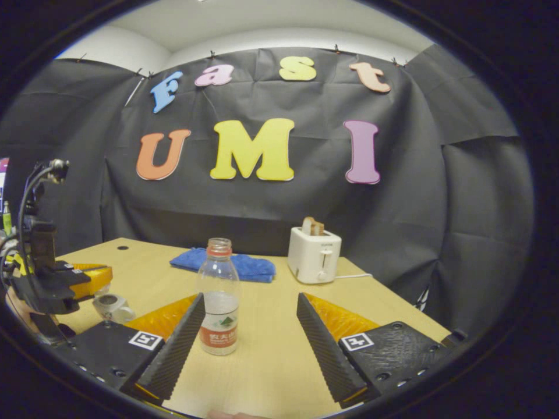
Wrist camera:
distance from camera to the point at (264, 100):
775 mm
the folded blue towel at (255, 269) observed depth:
567 mm
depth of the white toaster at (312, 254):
516 mm
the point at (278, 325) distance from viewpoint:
314 mm
